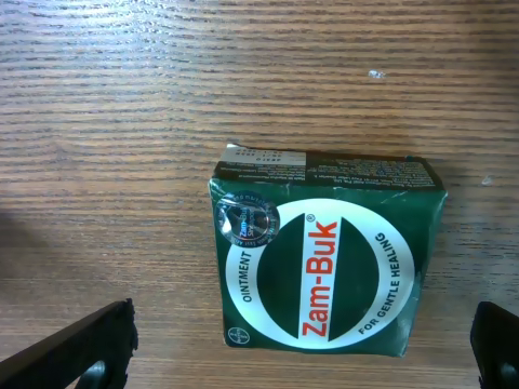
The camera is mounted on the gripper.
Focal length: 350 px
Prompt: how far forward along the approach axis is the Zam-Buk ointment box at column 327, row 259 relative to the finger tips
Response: 1.1 centimetres

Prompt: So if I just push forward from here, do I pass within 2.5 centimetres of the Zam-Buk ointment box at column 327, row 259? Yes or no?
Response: yes

